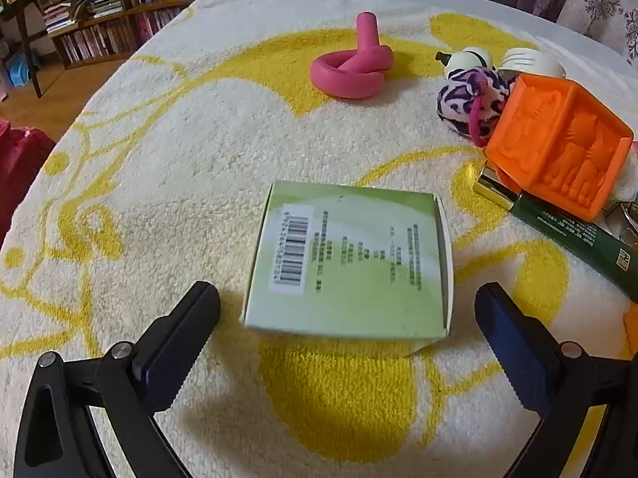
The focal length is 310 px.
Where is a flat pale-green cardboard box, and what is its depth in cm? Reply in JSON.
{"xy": [350, 258], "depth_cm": 7.8}
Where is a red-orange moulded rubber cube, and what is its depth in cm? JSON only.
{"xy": [562, 153], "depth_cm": 10.9}
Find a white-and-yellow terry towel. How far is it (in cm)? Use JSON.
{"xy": [192, 153], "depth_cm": 15.4}
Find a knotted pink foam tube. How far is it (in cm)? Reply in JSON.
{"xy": [350, 67], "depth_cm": 18.3}
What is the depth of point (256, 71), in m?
0.204
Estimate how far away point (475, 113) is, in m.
0.149
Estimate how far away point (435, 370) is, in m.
0.099
